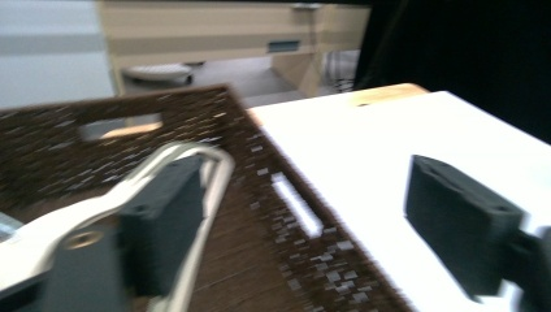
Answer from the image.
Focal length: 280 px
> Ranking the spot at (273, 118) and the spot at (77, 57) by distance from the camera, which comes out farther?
The spot at (77, 57).
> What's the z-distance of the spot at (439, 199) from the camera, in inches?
About 3.0 inches.
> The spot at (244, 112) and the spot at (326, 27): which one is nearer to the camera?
The spot at (244, 112).
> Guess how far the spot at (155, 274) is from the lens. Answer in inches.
About 2.5 inches.
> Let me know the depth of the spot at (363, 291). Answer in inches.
About 7.7 inches.
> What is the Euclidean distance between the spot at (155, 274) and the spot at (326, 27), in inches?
About 72.0 inches.
